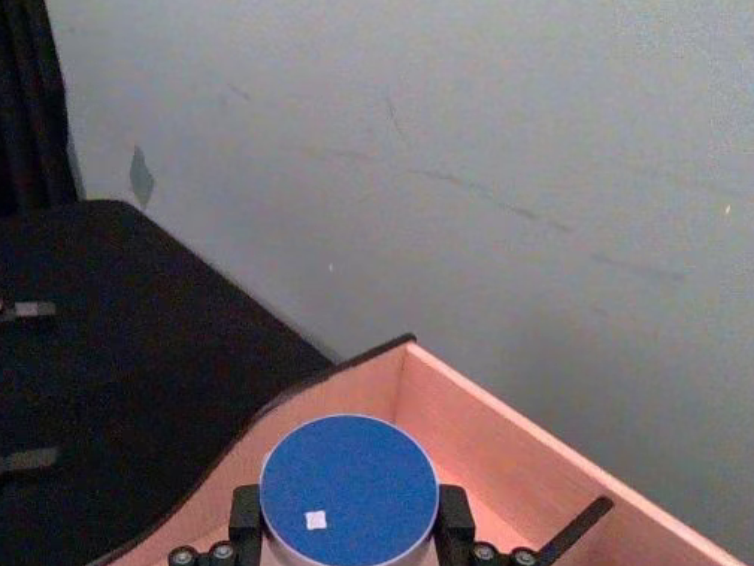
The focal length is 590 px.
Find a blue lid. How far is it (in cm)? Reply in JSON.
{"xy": [347, 486], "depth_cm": 15.0}
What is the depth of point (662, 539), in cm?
20.0
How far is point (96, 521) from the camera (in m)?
0.349
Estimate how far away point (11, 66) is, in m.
0.735
